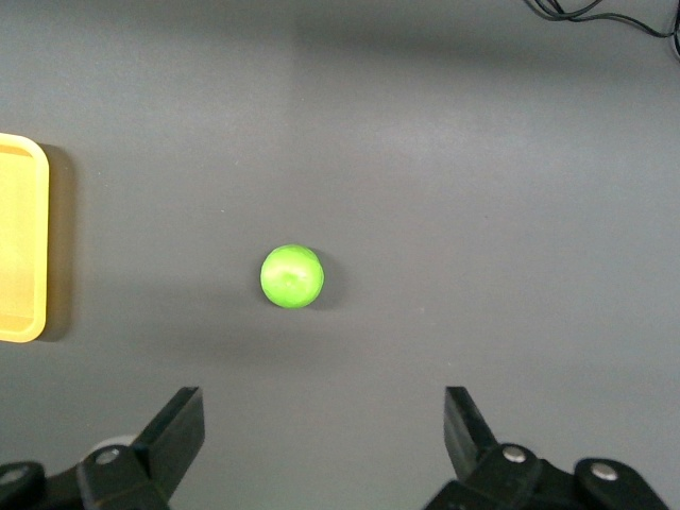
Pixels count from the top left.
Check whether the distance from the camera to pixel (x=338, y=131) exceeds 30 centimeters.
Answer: yes
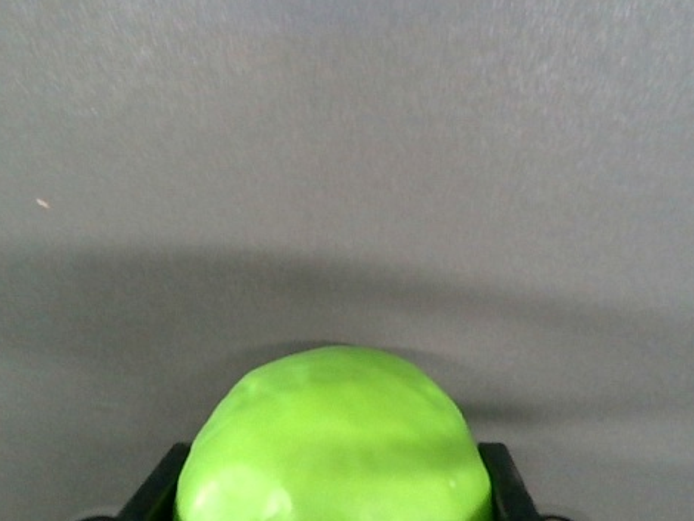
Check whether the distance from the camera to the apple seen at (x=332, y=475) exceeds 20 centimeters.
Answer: no
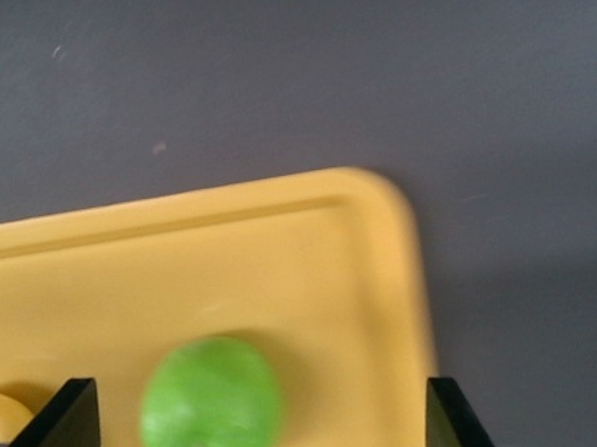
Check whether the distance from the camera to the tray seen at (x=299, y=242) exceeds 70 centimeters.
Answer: no
